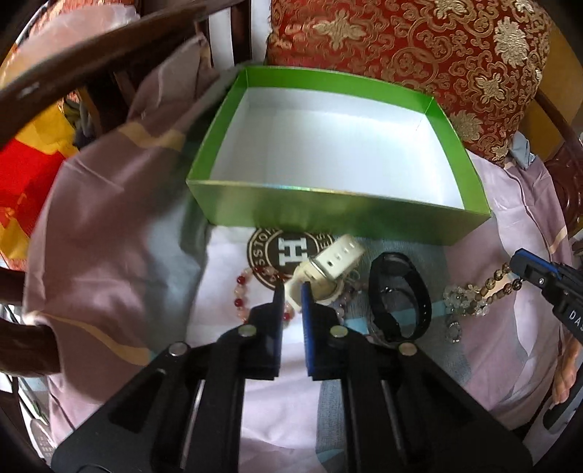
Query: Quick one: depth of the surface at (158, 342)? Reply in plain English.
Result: It's roughly 0.144 metres from the lens.
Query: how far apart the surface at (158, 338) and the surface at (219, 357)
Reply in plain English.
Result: Approximately 0.130 metres.
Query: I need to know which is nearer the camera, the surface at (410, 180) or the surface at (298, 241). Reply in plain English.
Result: The surface at (298, 241) is closer.
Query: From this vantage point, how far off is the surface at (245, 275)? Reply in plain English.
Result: That's 0.192 metres.
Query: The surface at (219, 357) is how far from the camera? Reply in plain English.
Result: Roughly 0.062 metres.
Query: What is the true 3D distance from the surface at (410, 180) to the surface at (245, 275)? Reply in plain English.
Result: Close to 0.225 metres.
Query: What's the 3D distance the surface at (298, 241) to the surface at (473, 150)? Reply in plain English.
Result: Around 0.361 metres.
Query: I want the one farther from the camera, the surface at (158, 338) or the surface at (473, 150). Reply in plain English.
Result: The surface at (473, 150) lies farther out.
